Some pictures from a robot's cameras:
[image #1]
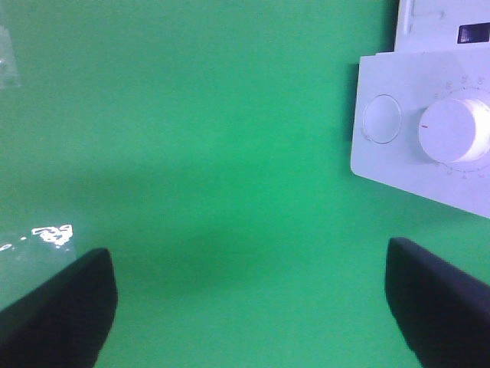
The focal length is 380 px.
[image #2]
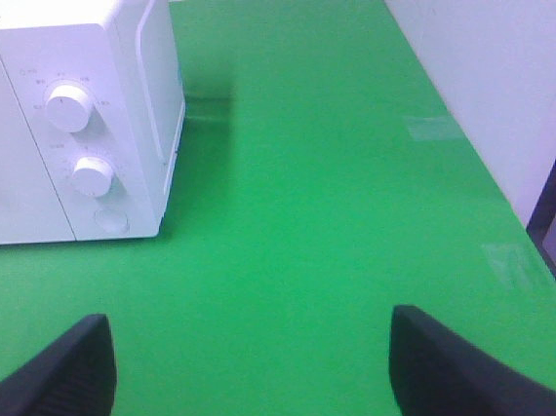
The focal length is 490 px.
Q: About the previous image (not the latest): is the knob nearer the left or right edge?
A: Right
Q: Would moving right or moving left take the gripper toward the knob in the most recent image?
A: Left
